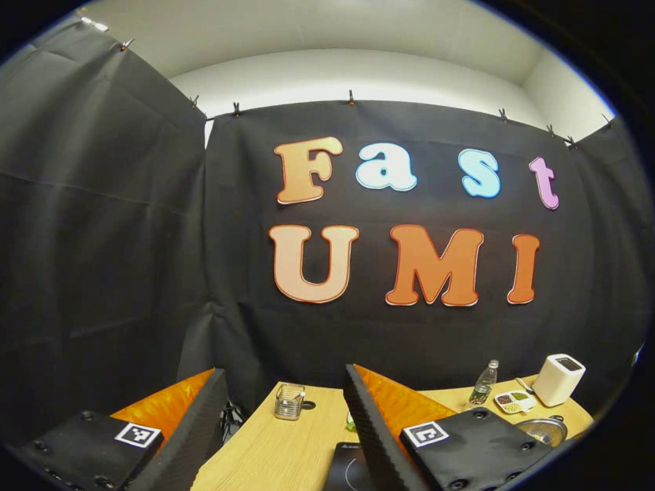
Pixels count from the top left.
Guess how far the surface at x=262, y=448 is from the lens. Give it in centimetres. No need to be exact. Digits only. 41
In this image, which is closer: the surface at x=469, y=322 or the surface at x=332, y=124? surface at x=469, y=322
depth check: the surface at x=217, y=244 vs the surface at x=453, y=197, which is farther surface at x=217, y=244
